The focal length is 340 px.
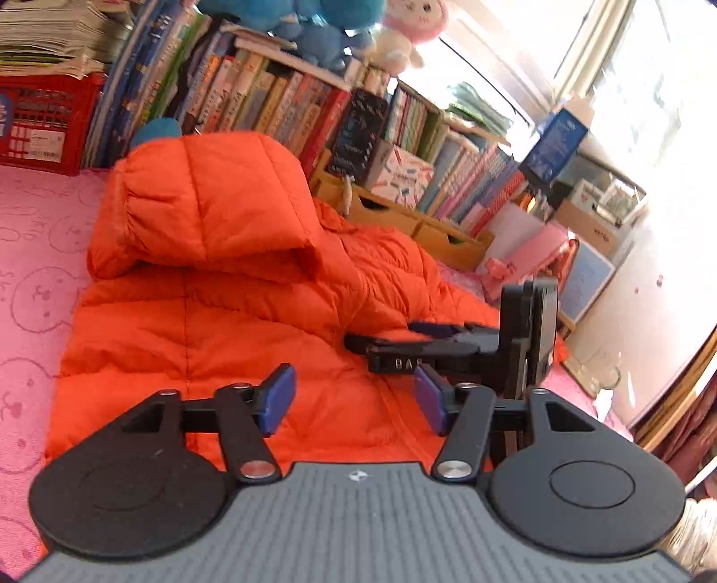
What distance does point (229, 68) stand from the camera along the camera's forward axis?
1.230ft

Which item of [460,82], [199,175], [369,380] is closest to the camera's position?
[199,175]

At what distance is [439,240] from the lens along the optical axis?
71.2 centimetres

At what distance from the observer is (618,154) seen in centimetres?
69.0

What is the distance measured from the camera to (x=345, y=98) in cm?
46.0

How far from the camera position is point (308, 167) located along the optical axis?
0.507m

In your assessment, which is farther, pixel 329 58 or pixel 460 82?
pixel 460 82

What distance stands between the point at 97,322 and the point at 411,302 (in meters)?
0.326

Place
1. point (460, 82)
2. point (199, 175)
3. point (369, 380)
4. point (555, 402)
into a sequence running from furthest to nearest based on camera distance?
point (460, 82) > point (369, 380) > point (199, 175) > point (555, 402)

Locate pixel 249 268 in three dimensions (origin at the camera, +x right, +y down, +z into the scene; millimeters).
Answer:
(-75, -16, 222)

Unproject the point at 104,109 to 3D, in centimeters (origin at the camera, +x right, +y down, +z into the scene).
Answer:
(-33.3, -23.9, 29.6)

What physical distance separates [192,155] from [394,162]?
42.7 centimetres

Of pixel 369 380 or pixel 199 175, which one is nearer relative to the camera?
pixel 199 175

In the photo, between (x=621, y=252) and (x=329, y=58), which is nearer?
(x=329, y=58)

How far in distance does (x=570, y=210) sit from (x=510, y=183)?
0.192 metres

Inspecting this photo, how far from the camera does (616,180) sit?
67.2cm

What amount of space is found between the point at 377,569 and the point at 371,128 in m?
0.608

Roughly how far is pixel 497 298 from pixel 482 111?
17.02 inches

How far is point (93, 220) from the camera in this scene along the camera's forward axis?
0.269m

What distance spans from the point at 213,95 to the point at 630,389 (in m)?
1.029

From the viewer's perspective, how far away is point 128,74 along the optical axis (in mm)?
288

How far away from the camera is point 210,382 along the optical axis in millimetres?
173

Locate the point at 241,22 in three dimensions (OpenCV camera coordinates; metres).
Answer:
(-0.165, -0.382, 0.341)
